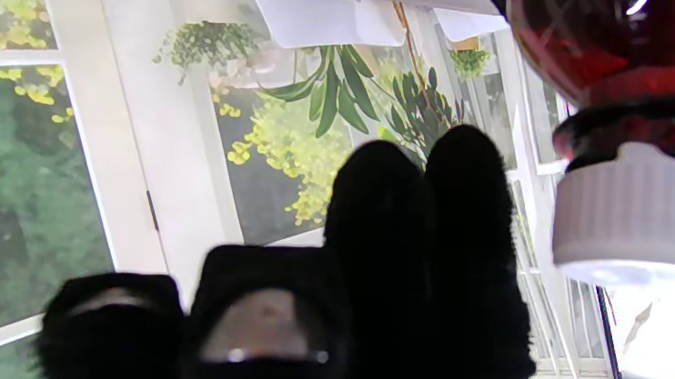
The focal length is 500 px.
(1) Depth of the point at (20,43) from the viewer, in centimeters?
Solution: Relative to the camera, the point at (20,43) sits at a depth of 39.9cm.
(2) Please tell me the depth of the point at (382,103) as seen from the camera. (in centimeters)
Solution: In camera coordinates, the point at (382,103) has a depth of 73.4cm.
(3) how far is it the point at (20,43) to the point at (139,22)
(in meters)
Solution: The segment joining the point at (20,43) and the point at (139,22) has a length of 0.104m.
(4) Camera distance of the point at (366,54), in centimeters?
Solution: The point at (366,54) lies at roughly 71.6cm from the camera.
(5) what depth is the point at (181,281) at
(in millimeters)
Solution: From the lens, the point at (181,281) is about 479mm away.
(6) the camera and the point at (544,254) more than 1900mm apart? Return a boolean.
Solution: False
